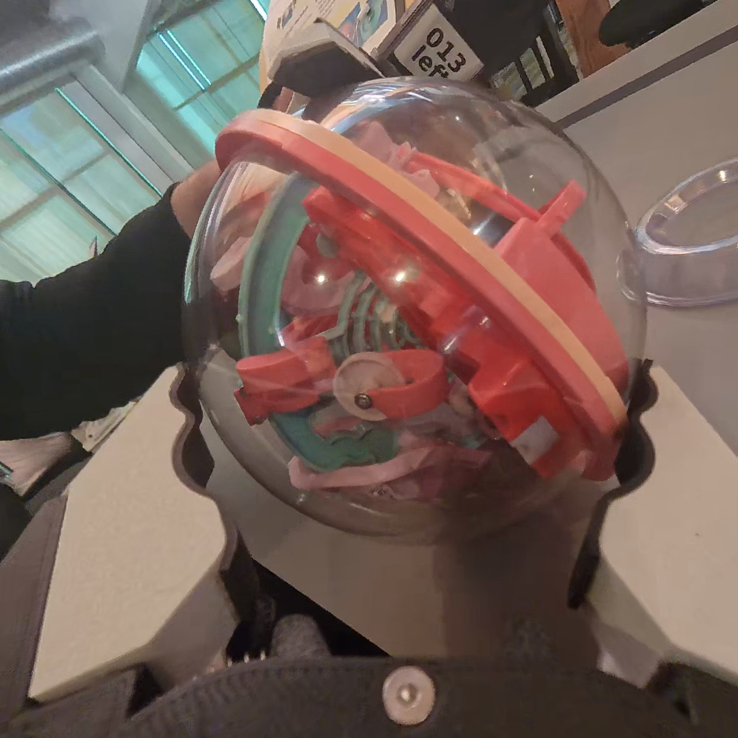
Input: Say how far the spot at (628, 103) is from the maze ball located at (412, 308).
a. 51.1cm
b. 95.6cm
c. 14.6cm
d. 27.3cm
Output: a
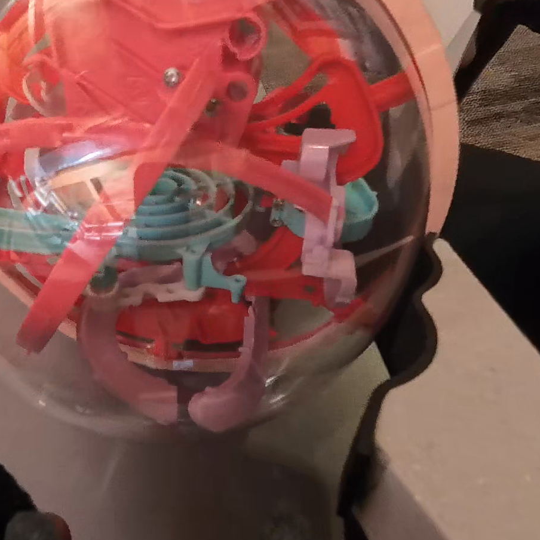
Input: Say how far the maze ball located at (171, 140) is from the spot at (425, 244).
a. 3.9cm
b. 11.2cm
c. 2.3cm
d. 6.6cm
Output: d
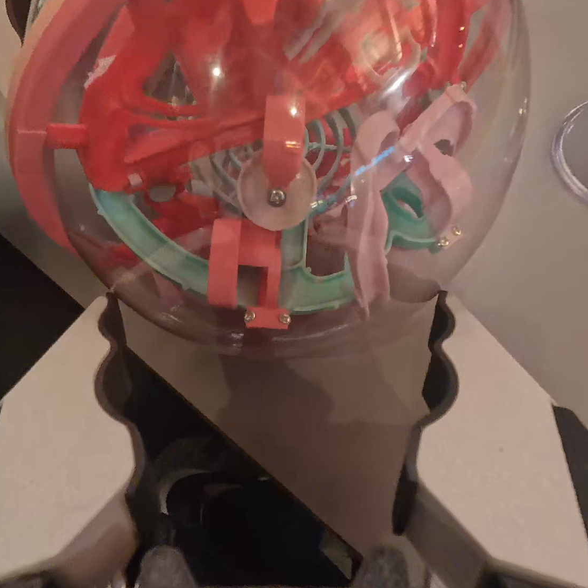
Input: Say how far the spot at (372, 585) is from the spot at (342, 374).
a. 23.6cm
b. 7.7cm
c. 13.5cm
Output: c
